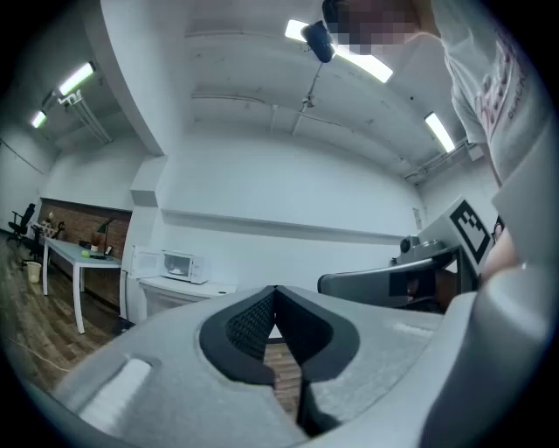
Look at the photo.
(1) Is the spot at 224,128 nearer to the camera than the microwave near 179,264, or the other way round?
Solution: microwave near 179,264
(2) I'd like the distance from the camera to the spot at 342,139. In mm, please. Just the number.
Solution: 2081
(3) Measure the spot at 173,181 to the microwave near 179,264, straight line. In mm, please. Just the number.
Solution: 1028
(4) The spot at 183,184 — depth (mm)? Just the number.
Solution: 1415
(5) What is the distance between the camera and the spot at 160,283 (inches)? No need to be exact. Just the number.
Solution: 31
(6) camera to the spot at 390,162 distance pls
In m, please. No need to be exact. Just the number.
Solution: 2.36
